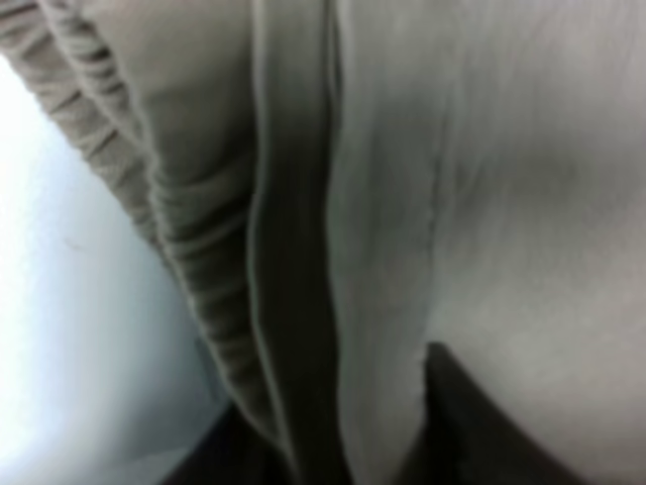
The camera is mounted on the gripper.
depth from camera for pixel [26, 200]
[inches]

Approx. 4.6 inches

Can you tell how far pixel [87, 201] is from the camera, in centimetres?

Approx. 12.1 centimetres

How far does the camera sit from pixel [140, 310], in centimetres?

Approx. 13.3 centimetres

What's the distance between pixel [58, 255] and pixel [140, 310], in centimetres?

Approx. 2.1 centimetres

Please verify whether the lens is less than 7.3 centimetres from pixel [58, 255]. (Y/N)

N

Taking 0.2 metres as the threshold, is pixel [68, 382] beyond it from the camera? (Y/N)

N

